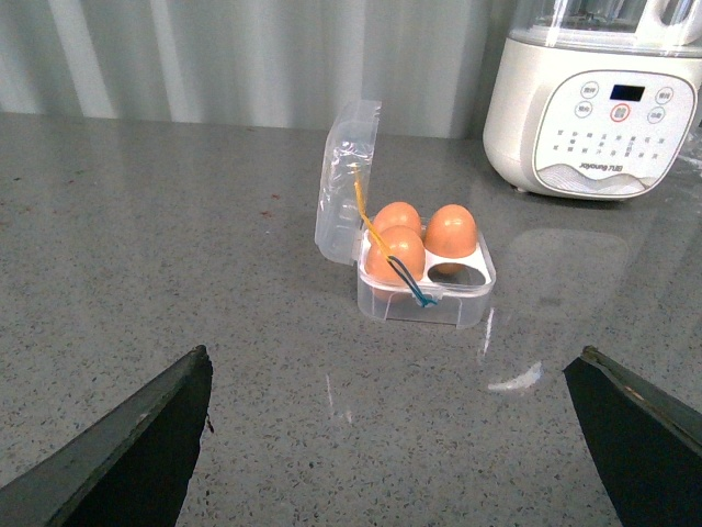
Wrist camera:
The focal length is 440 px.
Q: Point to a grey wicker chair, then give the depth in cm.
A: The camera can't see the grey wicker chair from here.
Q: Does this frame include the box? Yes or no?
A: Yes
